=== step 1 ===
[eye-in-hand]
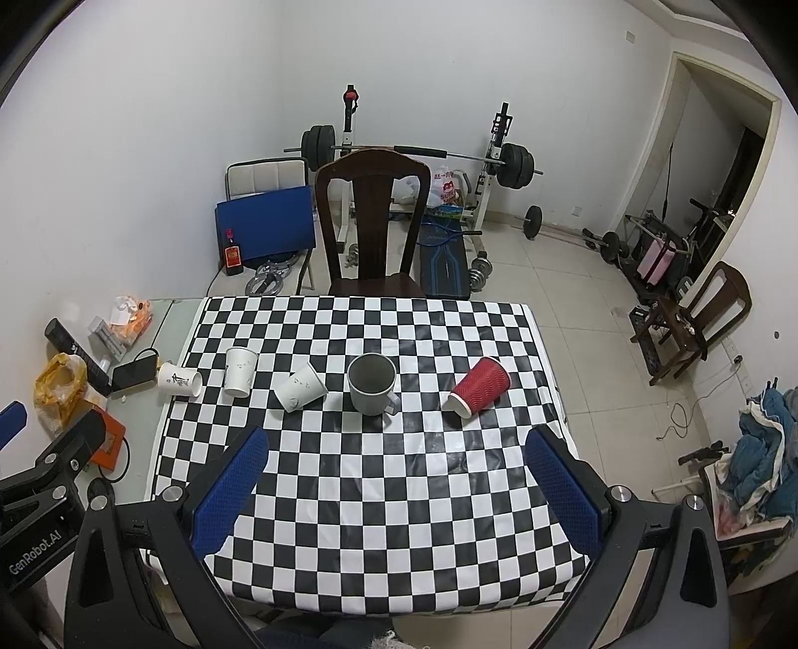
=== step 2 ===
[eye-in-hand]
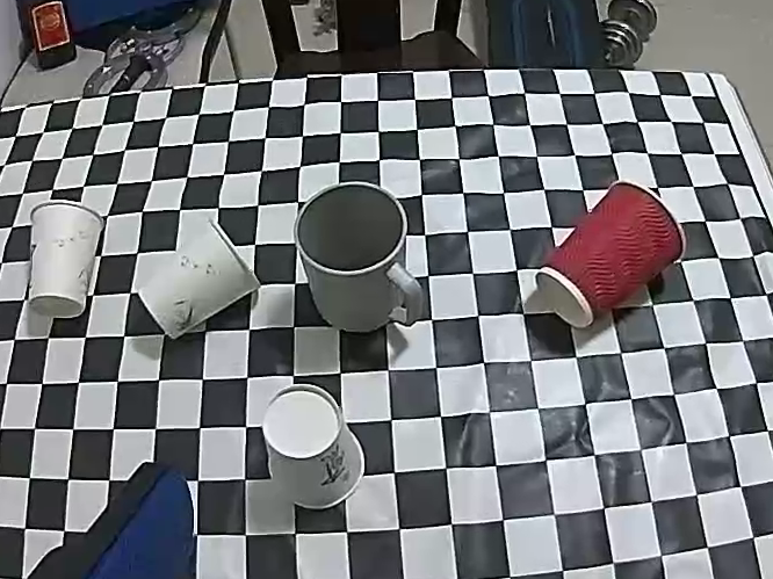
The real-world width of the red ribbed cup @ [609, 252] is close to 2.8 inches.
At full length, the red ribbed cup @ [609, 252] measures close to 4.6 inches.
